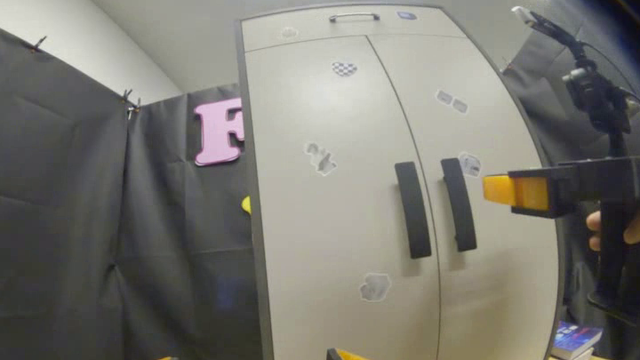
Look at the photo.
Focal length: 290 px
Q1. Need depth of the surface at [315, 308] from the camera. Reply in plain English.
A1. Relative to the camera, the surface at [315, 308] sits at a depth of 37.9 cm.

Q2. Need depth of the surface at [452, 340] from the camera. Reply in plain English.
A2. Relative to the camera, the surface at [452, 340] sits at a depth of 33.7 cm.

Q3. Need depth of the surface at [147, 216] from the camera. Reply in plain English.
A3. Relative to the camera, the surface at [147, 216] sits at a depth of 91.4 cm.

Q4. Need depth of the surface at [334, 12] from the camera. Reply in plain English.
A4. Relative to the camera, the surface at [334, 12] sits at a depth of 57.8 cm.

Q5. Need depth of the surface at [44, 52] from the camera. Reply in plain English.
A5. Relative to the camera, the surface at [44, 52] sits at a depth of 60.4 cm.

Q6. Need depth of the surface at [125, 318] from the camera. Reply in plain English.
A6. Relative to the camera, the surface at [125, 318] sits at a depth of 74.2 cm.

